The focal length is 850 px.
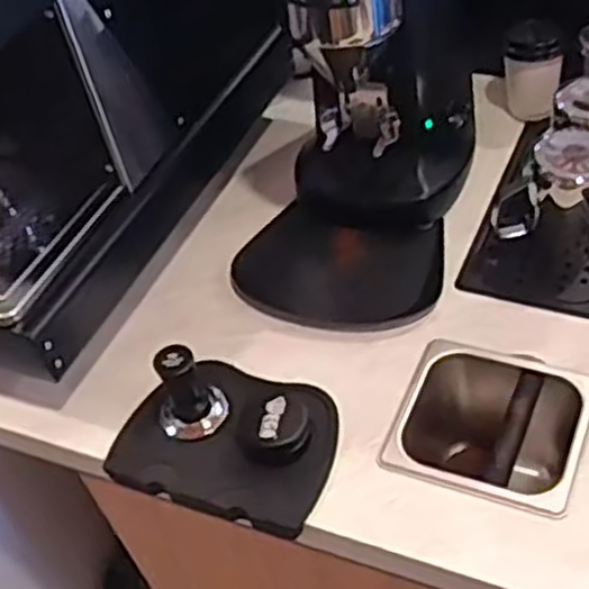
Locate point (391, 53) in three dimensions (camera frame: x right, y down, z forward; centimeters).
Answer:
(9.9, -24.3, 87.1)

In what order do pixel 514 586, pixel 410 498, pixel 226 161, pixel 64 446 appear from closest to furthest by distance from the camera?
pixel 514 586
pixel 410 498
pixel 64 446
pixel 226 161

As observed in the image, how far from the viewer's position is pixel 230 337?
2.889 feet

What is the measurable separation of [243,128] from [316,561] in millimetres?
531

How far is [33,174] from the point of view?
97.9 centimetres

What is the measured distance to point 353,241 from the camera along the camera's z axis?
0.946 meters

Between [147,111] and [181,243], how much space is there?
6.15 inches

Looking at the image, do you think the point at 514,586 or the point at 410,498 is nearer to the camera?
the point at 514,586

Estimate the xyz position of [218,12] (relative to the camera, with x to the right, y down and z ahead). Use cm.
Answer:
(-8.1, -30.6, 96.3)

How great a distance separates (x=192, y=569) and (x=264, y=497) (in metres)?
0.297

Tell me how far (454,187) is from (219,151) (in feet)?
0.917

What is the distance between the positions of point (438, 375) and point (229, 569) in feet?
1.002

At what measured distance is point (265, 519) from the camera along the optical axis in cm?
73.4

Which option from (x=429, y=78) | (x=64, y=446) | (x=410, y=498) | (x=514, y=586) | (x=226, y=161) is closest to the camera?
(x=514, y=586)

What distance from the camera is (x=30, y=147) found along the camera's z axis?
967 mm

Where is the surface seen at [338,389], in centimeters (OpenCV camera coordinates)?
(4.3, 9.3, 82.0)

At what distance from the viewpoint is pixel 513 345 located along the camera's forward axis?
2.734 feet

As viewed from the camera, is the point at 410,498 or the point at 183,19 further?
the point at 183,19

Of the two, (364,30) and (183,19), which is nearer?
(364,30)

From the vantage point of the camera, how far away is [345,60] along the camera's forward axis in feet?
2.708

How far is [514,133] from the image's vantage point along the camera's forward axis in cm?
107.2

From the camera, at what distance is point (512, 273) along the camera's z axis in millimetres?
901

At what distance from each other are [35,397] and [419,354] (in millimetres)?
388
